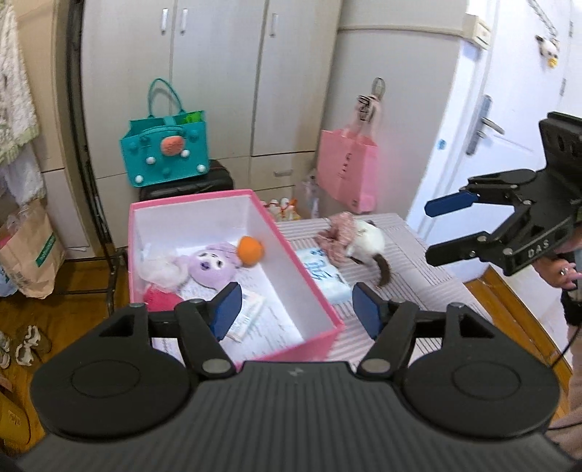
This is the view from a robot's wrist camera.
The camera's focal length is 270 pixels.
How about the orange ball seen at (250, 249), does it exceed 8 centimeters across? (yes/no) No
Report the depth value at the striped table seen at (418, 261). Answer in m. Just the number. 0.549
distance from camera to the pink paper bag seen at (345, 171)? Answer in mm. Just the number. 1045
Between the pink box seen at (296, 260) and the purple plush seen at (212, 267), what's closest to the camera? pink box
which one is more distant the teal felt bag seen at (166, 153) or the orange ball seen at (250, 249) teal felt bag
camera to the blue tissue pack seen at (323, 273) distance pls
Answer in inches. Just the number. 18.0
